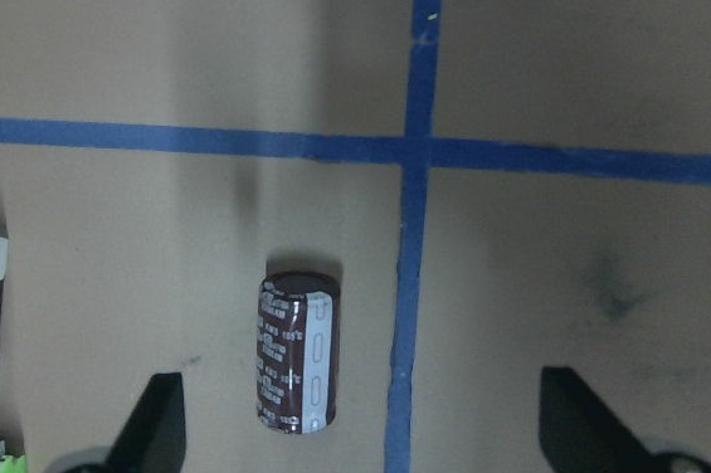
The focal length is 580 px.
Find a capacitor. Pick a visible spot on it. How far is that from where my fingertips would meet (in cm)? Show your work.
Where the fingertips would meet: at (356, 383), depth ≈ 16.0 cm
Capacitor: at (298, 351), depth ≈ 19.8 cm
Ahead = object depth - fingertip depth = 19.8 - 16.0 = 3.8 cm
Right of the fingertips ≈ -1.7 cm
Down from the fingertips ≈ 0.3 cm
Total distance = √(ahead² + right² + down²) = √(3.8² + (-1.7)² + 0.3²) = 4.2 cm
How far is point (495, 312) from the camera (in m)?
0.222
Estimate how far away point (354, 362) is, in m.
0.230
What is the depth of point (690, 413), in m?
0.224
